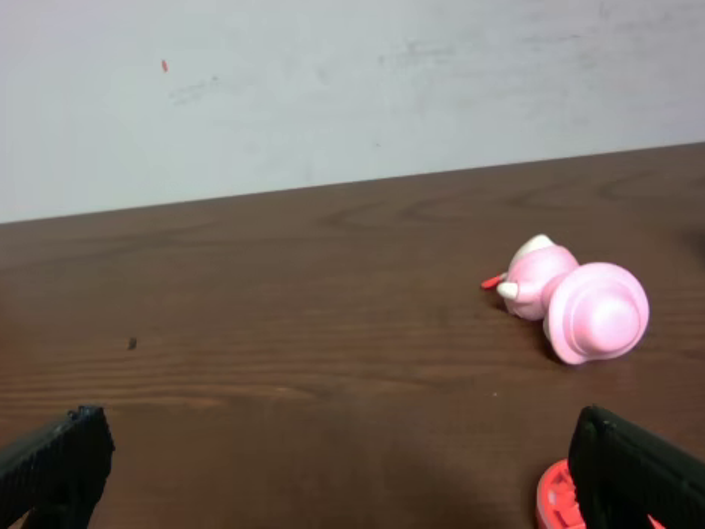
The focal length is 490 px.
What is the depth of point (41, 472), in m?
0.075
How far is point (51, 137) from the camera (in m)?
0.598
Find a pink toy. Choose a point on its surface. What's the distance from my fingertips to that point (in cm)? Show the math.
Where the fingertips would meet: at (326, 432), depth ≈ 9.5 cm
Pink toy: at (590, 301), depth ≈ 29.3 cm
Ahead = object depth - fingertip depth = 29.3 - 9.5 = 19.8 cm
Right of the fingertips ≈ 15.7 cm
Down from the fingertips ≈ -0.9 cm
Total distance = sqrt(ahead^2 + right^2 + down^2) = sqrt(19.8^2 + 15.7^2 + (-0.9)^2) = 25.3 cm
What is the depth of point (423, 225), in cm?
50.1
